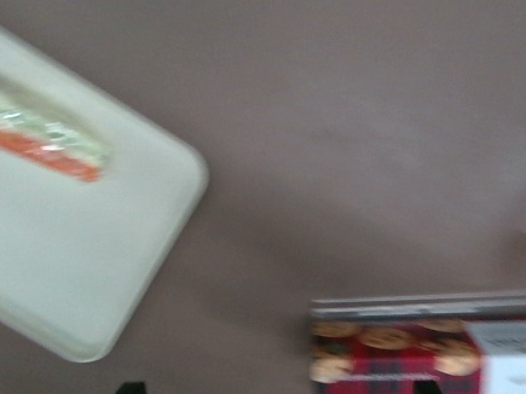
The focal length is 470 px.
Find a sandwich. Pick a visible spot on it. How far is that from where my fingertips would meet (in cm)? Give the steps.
Where the fingertips would meet: at (284, 386), depth ≈ 15.5 cm
Sandwich: at (21, 127), depth ≈ 46.4 cm
Forward = object depth − fingertip depth = 46.4 − 15.5 = 30.9 cm
Right of the fingertips ≈ -28.4 cm
Down from the fingertips ≈ -15.3 cm
Straight-line distance = √(forward² + right² + down²) = √(30.9² + (-28.4)² + (-15.3)²) = 44.7 cm
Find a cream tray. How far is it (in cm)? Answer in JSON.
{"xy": [30, 249], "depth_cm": 49.4}
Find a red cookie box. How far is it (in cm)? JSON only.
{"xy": [405, 363], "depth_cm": 38.8}
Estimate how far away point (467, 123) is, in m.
0.471
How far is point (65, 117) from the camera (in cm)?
47.6
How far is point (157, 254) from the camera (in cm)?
49.1
